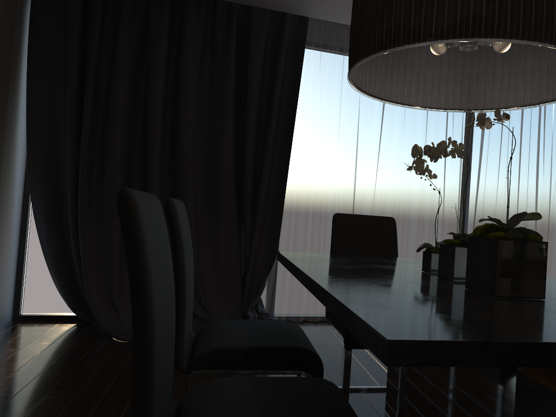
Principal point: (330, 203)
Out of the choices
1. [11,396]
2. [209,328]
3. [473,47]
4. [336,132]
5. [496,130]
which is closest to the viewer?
[473,47]

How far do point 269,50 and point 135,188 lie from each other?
1.56m

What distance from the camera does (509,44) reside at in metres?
1.25

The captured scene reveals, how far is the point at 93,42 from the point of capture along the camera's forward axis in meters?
3.49

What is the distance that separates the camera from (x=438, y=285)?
138 centimetres

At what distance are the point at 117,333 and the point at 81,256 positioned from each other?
622mm

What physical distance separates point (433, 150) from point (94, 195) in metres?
2.89

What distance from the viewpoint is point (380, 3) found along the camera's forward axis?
1370 mm

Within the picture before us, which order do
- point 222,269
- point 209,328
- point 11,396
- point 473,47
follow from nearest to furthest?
point 473,47
point 209,328
point 11,396
point 222,269

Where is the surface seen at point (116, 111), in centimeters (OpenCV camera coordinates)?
(-157, -68, 351)

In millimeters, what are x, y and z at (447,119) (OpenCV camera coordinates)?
(1123, -814, 4596)

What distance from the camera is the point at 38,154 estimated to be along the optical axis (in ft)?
11.4

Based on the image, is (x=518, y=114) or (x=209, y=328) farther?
(x=518, y=114)

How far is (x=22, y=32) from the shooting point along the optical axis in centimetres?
333

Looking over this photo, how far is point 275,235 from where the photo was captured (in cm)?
398

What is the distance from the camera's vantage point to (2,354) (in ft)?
9.18

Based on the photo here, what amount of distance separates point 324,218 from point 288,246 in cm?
42

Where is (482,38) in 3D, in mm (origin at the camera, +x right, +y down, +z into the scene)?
(386, -417, 1209)

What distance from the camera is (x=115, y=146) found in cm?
349

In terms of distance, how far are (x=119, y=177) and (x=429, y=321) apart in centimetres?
317

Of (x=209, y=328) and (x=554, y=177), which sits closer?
(x=209, y=328)

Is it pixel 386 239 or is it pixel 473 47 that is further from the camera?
pixel 386 239

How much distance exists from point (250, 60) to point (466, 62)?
108 inches
